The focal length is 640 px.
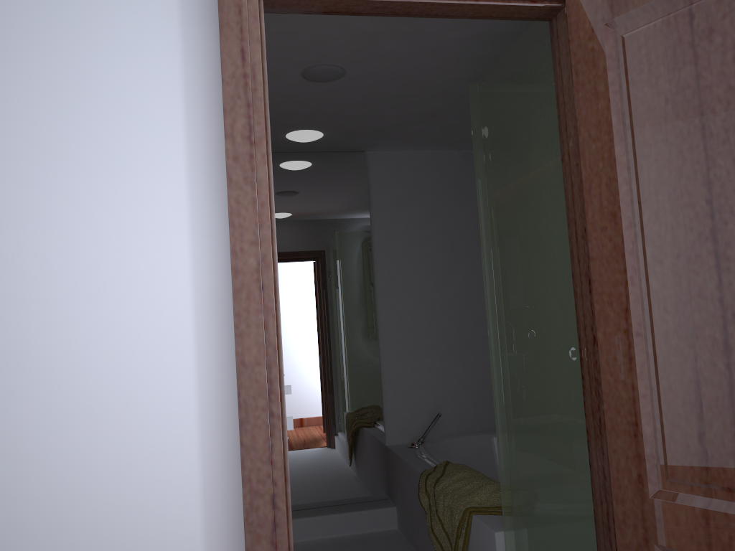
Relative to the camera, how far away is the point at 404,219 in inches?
162

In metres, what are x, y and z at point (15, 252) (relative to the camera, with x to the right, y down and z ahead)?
(-0.67, -0.04, 1.21)

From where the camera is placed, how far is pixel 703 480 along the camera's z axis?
1186mm

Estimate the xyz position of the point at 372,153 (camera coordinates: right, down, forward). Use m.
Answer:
(0.03, -0.79, 4.12)

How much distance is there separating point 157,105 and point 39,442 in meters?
0.69

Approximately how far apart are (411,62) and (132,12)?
1644 mm

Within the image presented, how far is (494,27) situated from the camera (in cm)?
247

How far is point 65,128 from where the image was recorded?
4.09 ft

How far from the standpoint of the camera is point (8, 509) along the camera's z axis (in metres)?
1.17

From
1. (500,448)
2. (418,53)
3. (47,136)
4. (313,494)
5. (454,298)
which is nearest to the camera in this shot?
(47,136)

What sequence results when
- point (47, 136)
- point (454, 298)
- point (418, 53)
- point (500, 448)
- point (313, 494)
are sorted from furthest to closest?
point (454, 298) > point (313, 494) > point (418, 53) > point (500, 448) > point (47, 136)

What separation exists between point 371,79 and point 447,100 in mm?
527

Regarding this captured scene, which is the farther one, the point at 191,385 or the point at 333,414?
the point at 333,414

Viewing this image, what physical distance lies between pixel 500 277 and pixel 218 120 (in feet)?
4.09

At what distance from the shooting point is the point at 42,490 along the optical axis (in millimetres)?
1182

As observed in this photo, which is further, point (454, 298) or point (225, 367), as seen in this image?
point (454, 298)

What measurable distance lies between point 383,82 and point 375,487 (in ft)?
7.86

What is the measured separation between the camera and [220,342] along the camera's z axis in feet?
4.16

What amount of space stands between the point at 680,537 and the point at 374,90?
2367 mm

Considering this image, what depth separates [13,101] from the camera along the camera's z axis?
1.23 meters

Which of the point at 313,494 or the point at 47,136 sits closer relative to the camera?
the point at 47,136

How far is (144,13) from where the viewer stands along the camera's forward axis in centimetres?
130

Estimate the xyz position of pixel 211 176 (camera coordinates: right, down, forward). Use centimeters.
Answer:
(-32, -20, 129)
